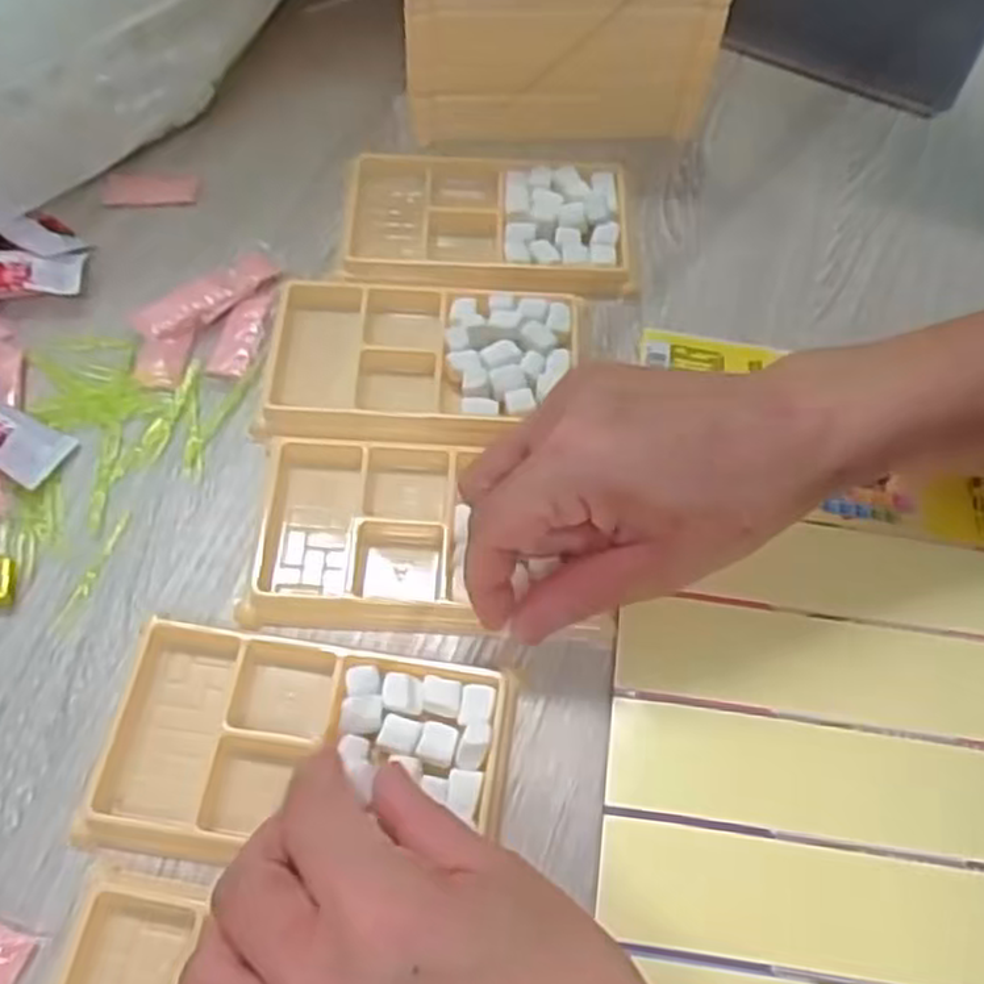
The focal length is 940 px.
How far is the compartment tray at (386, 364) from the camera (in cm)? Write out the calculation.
Edges: (260, 407), (517, 417)
Real size ≈ 10.8 cm
Apparent size = sqrt((517 - 260)^2 + (417 - 407)^2) = 257 px
Depth = focal length * real size / apparent size = 940 * 10.8 / 257 = 39.5 cm
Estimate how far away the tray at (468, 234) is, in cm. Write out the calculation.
Edges: (345, 215), (633, 234)
Real size ≈ 13.1 cm
Apparent size = sqrt((633 - 345)^2 + (234 - 215)^2) = 289 px
Depth = focal length * real size / apparent size = 940 * 13.1 / 289 = 42.6 cm
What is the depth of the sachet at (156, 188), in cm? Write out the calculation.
Edges: (101, 190), (198, 190)
Real size ≈ 4.5 cm
Apparent size = 198 - 101 = 97 px
Depth = focal length * real size / apparent size = 940 * 4.5 / 97 = 43.6 cm
